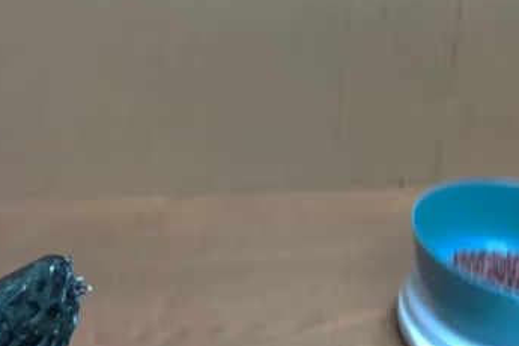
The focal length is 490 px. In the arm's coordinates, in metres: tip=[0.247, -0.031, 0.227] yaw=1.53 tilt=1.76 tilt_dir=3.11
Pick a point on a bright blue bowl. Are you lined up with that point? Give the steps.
Bright blue bowl: at (476, 214)
Going straight down, the gripper lands: below the picture
Gap right in the picture ≈ 0.157 m
Gap up in the picture ≈ 0.330 m
Picture right, in the arm's axes = (cos(yaw), sin(yaw)) = (cos(1.53), sin(1.53)) = (0.041, 0.999)
Picture up, in the arm's axes = (-sin(yaw), cos(yaw)) = (-0.999, 0.041)
Move = gap right · picture right + gap up · picture up = 0.157 · (0.041, 0.999) + 0.330 · (-0.999, 0.041) = (-0.323, 0.170) m
New position = tip + move = (0.247, -0.031) + (-0.323, 0.170) = (-0.076, 0.139) m
Distance to move = √((-0.323)² + 0.170²) = 0.365 m
Lined up (within 0.02 m)? 0.365 ≥ 0.02, so no
